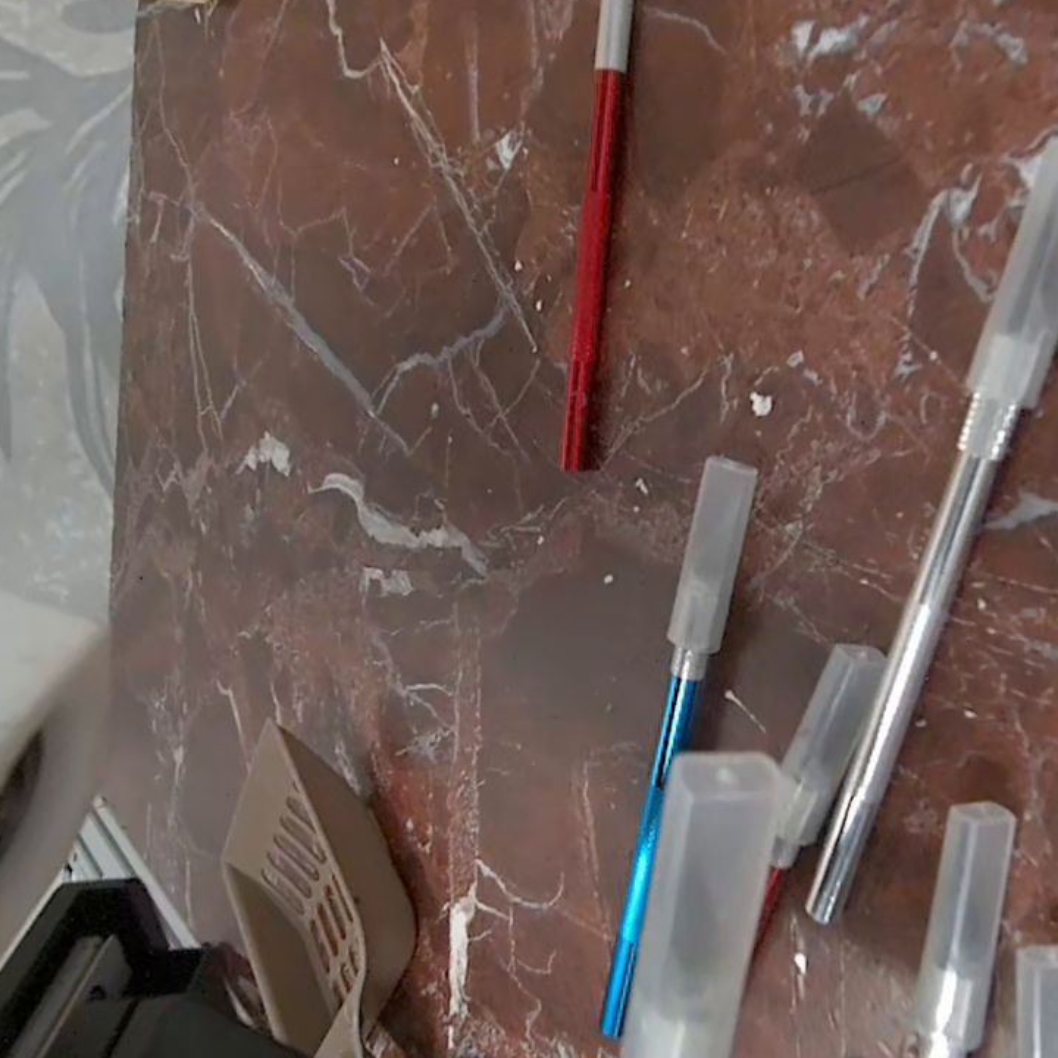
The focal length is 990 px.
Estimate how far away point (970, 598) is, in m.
0.18
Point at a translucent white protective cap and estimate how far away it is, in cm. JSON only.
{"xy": [728, 783], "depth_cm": 10.2}
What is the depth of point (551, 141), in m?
0.28
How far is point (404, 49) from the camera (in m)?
0.33
